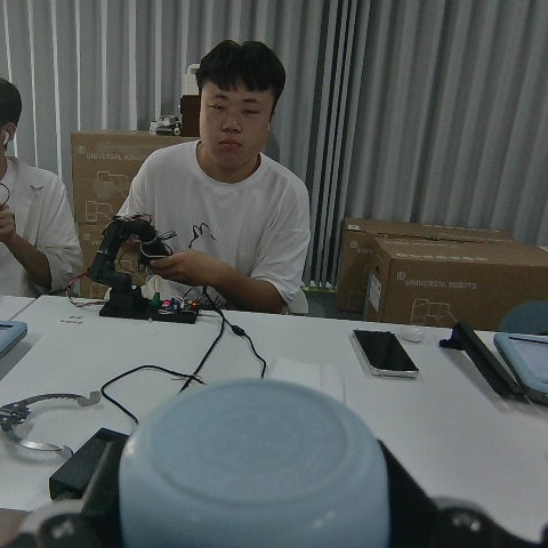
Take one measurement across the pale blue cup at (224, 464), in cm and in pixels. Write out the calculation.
Actual size ≈ 5.9 cm
Edges: (121, 464), (385, 464)
Apparent size = 385 - 121 = 264 px
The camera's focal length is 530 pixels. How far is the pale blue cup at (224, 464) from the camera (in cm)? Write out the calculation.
Distance from the camera = focal length × actual size / apparent size = 530 × 5.9 / 264 = 11.8 cm
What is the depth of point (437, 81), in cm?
301.8
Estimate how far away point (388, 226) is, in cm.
305.8
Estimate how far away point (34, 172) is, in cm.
153.4
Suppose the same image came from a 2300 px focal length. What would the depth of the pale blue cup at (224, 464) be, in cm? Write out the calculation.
Distance from the camera = focal length × actual size / apparent size = 2300 × 5.9 / 264 = 51.4 cm
